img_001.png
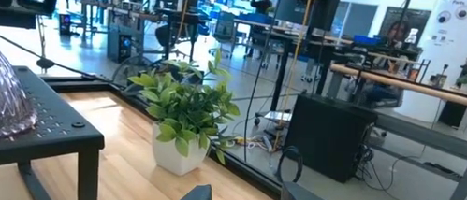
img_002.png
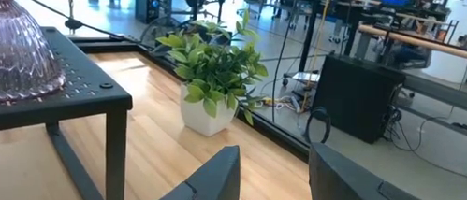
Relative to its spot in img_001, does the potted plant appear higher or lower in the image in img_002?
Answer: Higher.
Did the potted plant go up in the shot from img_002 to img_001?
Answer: No.
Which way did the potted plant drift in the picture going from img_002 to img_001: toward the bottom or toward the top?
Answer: Toward the bottom.
